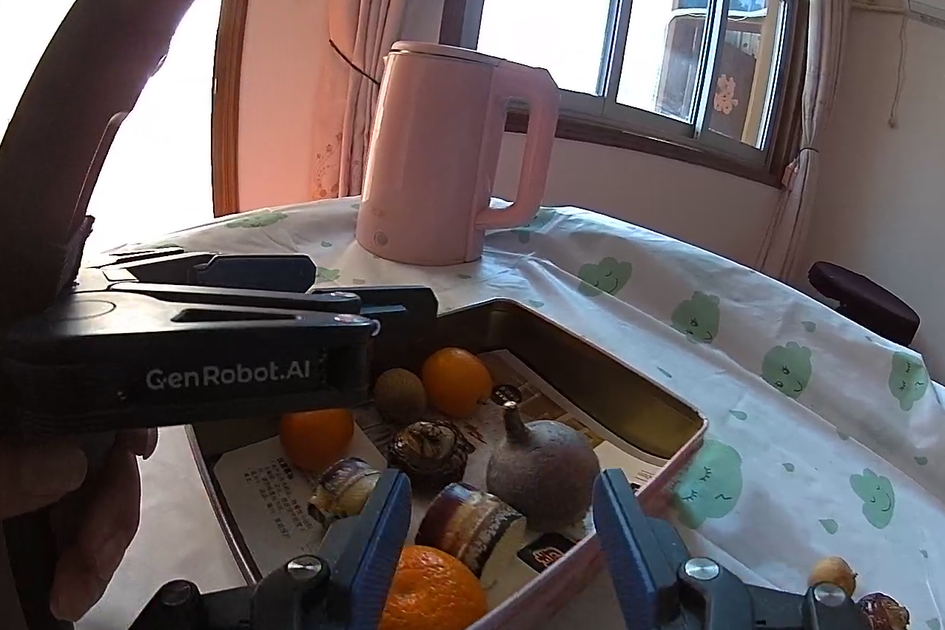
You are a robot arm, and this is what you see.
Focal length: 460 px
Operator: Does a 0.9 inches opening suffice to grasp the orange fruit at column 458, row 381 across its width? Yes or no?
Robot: no
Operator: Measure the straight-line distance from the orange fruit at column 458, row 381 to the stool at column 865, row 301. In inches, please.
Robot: 76.7 inches
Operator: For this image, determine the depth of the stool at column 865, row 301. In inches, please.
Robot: 55.6 inches
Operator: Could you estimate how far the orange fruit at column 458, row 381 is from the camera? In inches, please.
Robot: 9.2 inches
